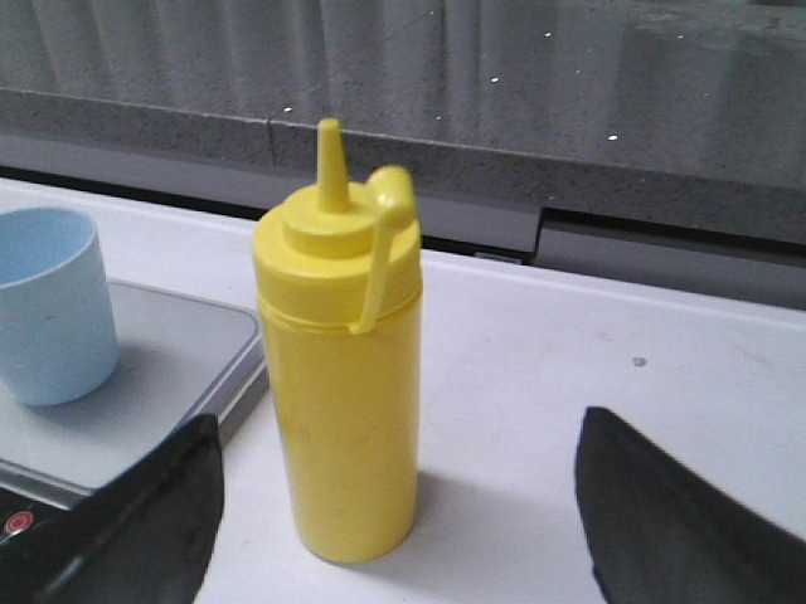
### Would the cup need a longer hook than the bottle located at (336, 248) to pull it in to the camera?
[A] yes [B] no
[A]

### If this photo were rotated 90 degrees clockwise, would the bottle located at (336, 248) be below or above the cup?
[A] above [B] below
[B]

### If someone looks at this photo as it is, which side, right or left, should they search for the cup?
[A] right [B] left
[B]

### Suppose a radar at the camera lens pinged once. Would the echo off the cup arrive after the echo off the bottle located at (336, 248)?
[A] yes [B] no
[A]

### If you slide a sheet of paper down over the printed photo from its top edge, which of the cup or the bottle located at (336, 248) gets hidden first?
[A] the cup [B] the bottle
[B]

